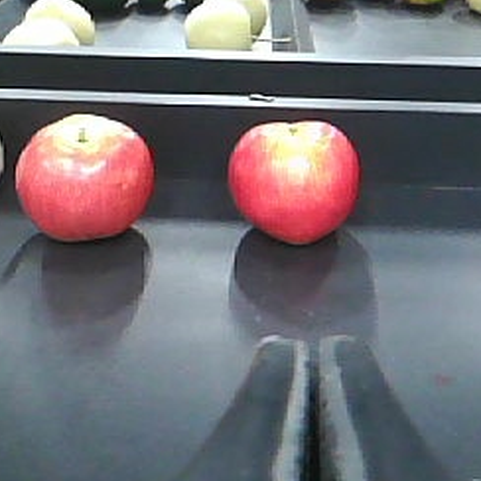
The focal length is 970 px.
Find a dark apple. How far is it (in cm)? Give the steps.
Location: (290, 170)
Endpoints: (229, 182), (357, 182)
Apparent span = 357 - 229 = 128 px
True span ~ 9.6 cm
Distance from the camera = focal length * true span / apparent span = 970 * 9.6 / 128 = 72.8 cm
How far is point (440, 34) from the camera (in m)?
1.260
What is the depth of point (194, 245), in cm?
74.0
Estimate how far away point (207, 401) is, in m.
0.565
